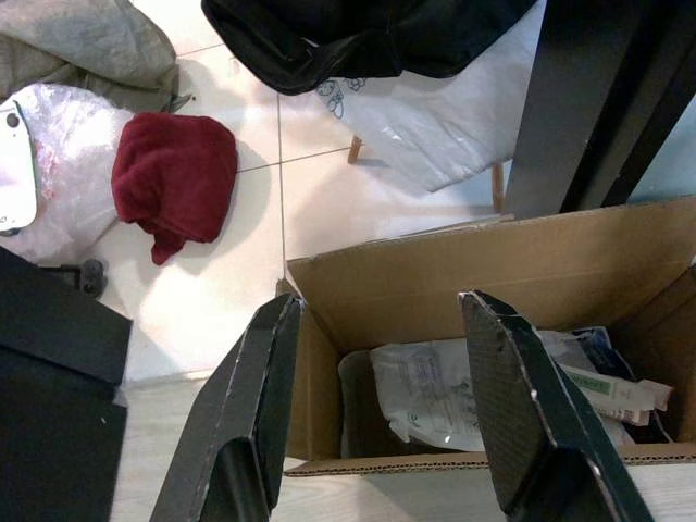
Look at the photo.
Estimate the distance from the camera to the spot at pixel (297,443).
The depth is 42.1 cm.
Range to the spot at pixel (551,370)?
Looks like 7.5 cm.
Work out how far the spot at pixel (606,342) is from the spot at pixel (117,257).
It comes to 100.4 cm.
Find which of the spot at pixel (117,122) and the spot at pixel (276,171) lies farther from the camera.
The spot at pixel (276,171) sits farther back.
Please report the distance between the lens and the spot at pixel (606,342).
Around 61.9 cm.
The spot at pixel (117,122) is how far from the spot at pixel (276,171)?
Close to 35.5 cm.
